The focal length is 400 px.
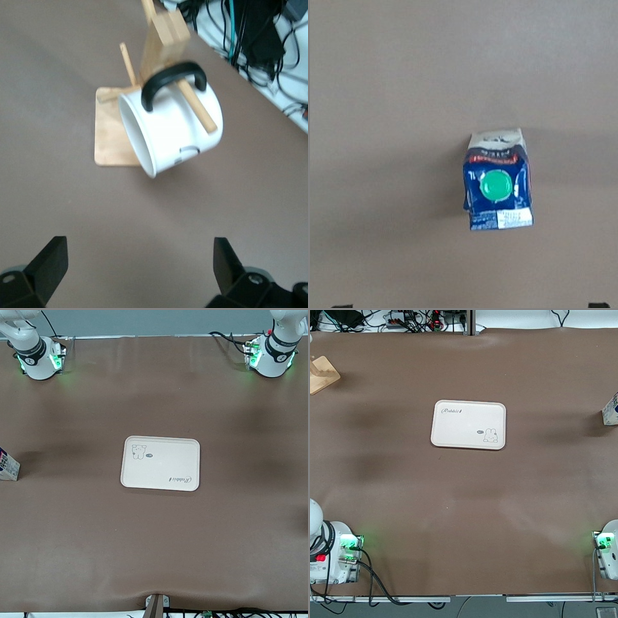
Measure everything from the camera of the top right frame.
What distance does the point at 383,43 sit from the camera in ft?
1.96

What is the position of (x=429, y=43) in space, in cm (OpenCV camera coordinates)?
(-4.9, -16.1, 59.3)

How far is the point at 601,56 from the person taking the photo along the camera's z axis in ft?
1.88

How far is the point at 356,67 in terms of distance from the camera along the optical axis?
607mm

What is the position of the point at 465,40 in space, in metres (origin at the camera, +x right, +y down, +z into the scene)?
(0.003, -0.166, 0.587)

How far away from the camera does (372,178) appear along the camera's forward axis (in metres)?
0.64

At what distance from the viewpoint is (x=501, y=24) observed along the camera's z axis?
22.79 inches

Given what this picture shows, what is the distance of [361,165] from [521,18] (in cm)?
32.9

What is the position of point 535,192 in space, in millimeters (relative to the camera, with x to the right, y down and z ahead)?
(113, 61, 618)

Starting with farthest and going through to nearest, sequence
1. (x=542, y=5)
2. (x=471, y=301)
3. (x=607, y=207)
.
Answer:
(x=471, y=301), (x=607, y=207), (x=542, y=5)

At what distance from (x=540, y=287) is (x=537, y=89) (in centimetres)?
32.2

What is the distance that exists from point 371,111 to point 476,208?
0.28 m

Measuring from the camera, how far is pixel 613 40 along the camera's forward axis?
1.867 ft

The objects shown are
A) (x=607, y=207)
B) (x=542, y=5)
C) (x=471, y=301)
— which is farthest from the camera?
(x=471, y=301)

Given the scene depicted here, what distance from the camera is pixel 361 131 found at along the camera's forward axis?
624mm

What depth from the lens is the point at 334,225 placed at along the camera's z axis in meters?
0.65

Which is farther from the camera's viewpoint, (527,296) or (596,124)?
(527,296)

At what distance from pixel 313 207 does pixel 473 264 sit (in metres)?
0.27

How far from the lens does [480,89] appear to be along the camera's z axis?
0.60m

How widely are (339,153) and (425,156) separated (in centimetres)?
13.4

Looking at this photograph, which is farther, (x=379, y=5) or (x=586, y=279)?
(x=586, y=279)

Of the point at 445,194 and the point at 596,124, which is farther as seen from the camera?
the point at 445,194

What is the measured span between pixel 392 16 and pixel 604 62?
0.32 m
